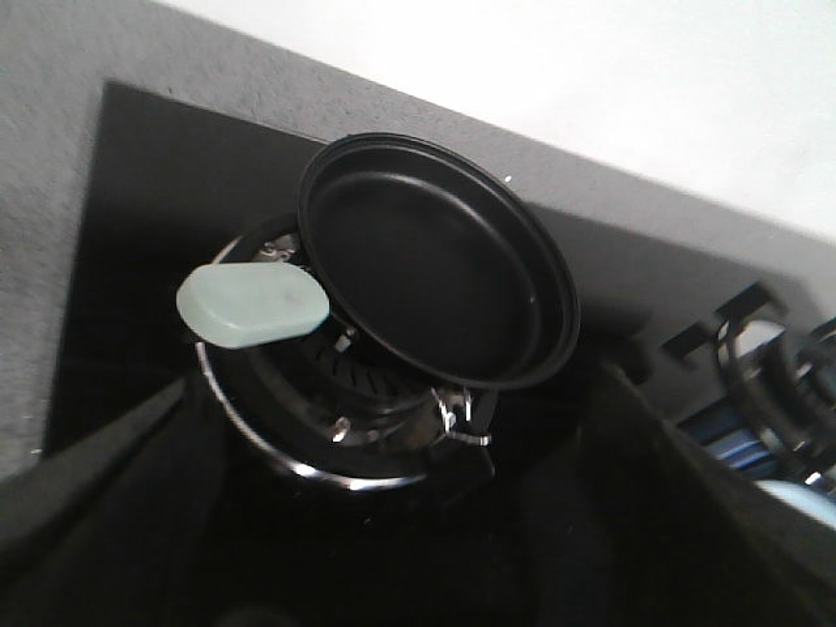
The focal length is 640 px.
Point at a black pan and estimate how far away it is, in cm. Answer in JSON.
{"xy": [431, 255], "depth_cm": 36.8}
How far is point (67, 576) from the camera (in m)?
0.067
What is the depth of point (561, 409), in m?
0.435
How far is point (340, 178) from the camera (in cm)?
36.0
